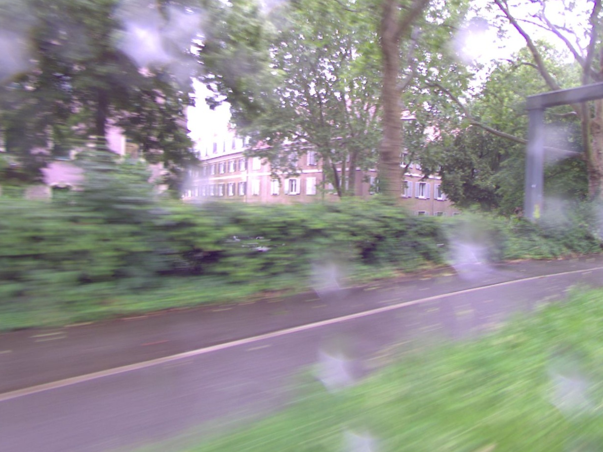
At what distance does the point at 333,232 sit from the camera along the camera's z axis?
8028 mm

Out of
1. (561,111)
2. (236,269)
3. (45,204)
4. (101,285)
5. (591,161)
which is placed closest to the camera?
(101,285)

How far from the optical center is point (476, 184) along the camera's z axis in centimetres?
3484

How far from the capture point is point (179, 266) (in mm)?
7493

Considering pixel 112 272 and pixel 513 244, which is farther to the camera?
pixel 513 244

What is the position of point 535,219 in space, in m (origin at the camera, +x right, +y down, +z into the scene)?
(6.88, -0.19, 14.12)

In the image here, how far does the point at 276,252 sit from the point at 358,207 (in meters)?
2.16

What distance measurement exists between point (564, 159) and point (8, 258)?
2056 cm

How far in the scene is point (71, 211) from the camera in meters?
5.77

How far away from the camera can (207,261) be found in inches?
286

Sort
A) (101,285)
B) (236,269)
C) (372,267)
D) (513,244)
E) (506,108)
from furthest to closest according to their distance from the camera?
(506,108) > (513,244) > (372,267) > (236,269) > (101,285)

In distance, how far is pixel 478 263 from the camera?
10.7 meters

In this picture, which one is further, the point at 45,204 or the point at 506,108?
the point at 506,108

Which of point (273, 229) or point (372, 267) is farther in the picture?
point (372, 267)

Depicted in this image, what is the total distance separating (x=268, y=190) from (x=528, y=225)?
44477 mm

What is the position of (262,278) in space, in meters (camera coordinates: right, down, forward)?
(-0.57, 0.76, 7.41)

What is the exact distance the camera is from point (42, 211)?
18.2 feet

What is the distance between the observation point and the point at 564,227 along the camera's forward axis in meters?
14.1

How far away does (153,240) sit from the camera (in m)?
6.25

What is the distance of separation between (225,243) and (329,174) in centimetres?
3072

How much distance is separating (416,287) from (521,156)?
17.0 metres

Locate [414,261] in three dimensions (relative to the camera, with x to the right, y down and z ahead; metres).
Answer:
(2.24, 0.67, 9.65)

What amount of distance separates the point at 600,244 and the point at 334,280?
11.0 metres
